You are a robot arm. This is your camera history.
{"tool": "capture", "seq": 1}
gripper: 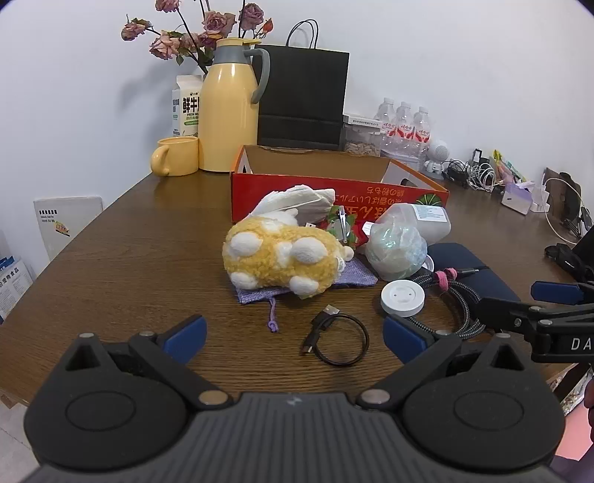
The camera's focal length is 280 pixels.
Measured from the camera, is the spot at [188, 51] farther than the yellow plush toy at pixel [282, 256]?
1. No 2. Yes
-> 2
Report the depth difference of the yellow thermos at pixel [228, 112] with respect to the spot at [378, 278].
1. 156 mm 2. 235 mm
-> 2
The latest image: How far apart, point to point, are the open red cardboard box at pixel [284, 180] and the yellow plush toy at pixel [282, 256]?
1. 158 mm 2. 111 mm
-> 1
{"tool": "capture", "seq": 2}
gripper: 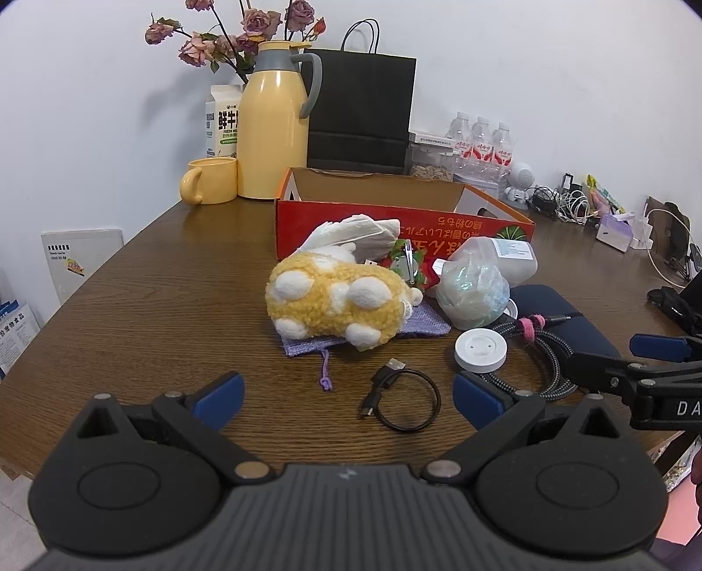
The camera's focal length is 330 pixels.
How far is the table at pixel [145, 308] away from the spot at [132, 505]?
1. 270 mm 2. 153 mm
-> 1
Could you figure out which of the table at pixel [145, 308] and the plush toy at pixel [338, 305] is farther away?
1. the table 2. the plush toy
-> 1
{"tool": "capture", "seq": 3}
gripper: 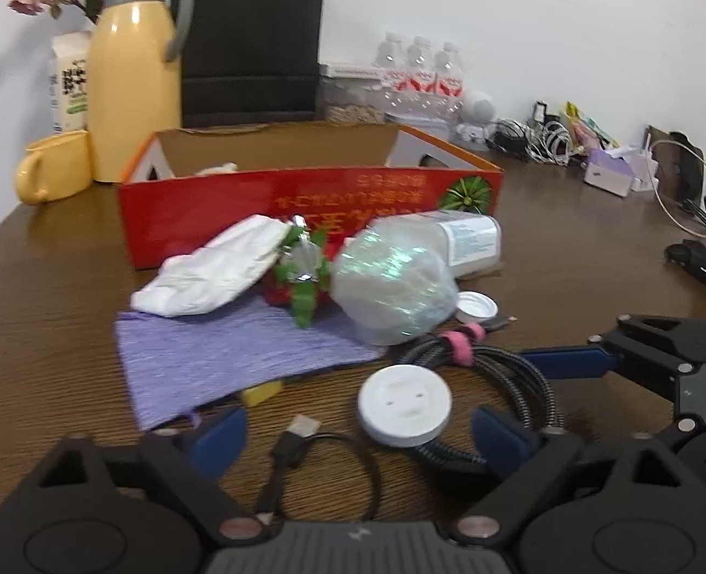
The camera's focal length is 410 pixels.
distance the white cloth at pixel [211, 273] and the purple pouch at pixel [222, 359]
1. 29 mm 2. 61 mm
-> 2
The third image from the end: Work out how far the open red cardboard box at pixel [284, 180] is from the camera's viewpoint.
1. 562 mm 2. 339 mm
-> 2
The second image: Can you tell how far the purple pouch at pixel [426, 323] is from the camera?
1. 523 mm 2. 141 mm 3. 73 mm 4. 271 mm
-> 4
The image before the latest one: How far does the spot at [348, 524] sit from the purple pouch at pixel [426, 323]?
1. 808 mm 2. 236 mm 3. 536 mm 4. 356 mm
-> 2
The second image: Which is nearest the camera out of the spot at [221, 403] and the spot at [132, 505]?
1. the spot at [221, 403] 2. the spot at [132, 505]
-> 2
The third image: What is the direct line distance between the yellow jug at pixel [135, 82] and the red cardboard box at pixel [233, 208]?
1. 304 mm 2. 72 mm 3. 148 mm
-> 1
